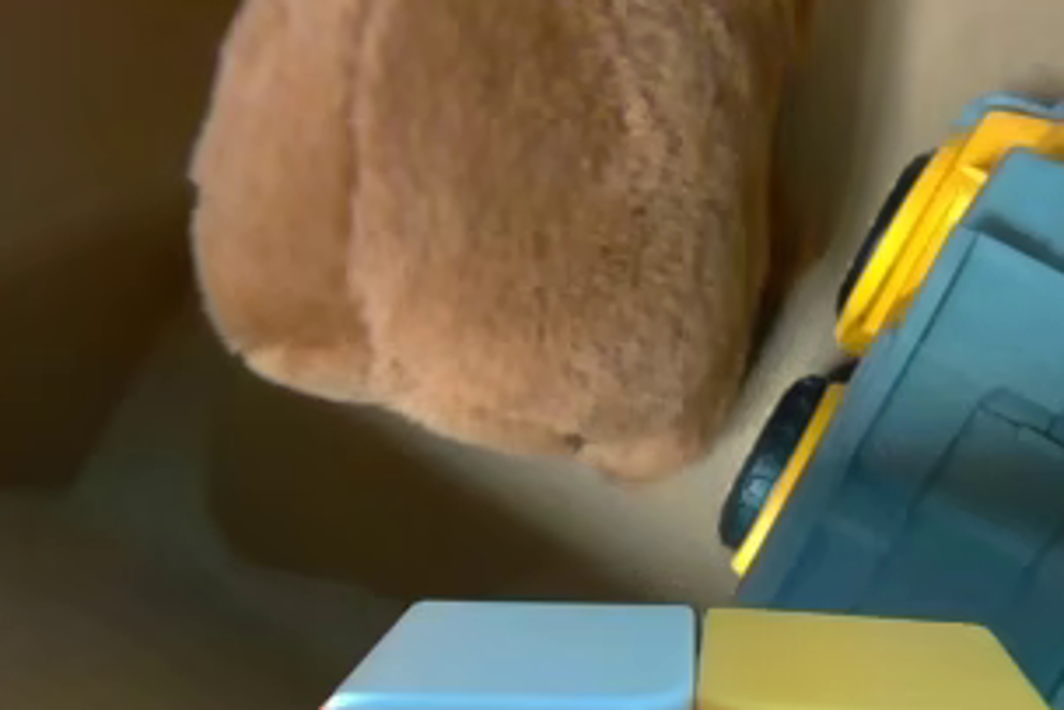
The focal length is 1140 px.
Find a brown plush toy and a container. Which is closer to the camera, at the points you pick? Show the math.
Brown plush toy: pixel (484, 225), depth ≈ 13.3 cm
Container: pixel (47, 547), depth ≈ 19.7 cm
Compare the depths: 13.3 < 19.7
Closer: brown plush toy
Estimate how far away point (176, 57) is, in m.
0.183
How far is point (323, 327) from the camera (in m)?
0.139
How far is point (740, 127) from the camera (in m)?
0.146
